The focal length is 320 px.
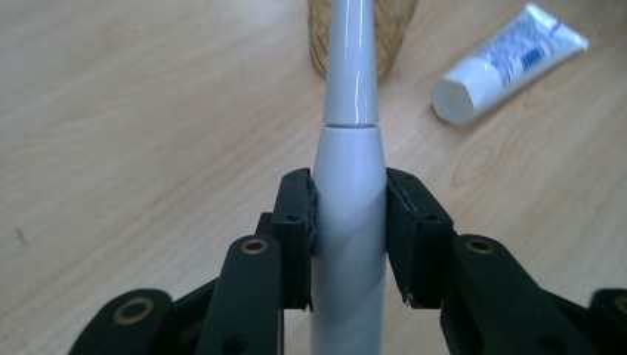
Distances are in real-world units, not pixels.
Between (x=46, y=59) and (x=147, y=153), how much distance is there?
13.3 cm

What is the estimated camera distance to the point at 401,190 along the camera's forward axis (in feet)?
0.30

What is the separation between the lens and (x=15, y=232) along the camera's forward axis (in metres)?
0.21

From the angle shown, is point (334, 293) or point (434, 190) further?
point (434, 190)

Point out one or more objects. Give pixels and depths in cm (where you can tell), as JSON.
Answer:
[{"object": "amber see-through cup", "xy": [394, 27]}, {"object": "white electric toothbrush", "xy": [348, 141], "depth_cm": 9.3}, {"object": "white toothpaste tube", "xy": [509, 62], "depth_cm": 23.0}]

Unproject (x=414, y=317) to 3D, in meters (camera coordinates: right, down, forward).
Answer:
(0.061, 0.084, 0.192)

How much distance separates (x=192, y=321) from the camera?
66 mm

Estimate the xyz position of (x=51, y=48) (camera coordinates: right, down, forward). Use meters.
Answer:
(-0.224, -0.111, 0.271)

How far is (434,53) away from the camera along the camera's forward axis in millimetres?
275

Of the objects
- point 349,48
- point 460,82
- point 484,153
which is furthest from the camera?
point 484,153

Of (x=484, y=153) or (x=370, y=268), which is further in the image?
(x=484, y=153)

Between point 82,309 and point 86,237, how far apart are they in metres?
0.04

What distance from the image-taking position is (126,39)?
0.28 metres

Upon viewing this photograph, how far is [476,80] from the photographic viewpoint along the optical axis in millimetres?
216

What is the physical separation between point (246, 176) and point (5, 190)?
0.546ft

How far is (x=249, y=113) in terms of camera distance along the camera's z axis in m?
0.25

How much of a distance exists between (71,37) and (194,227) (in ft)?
0.69

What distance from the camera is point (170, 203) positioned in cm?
21.9
